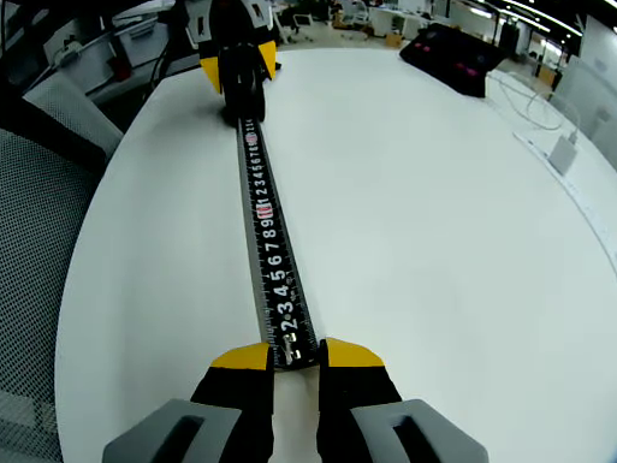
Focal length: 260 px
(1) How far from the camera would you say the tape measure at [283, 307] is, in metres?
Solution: 0.13
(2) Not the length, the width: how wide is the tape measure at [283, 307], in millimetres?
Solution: 25
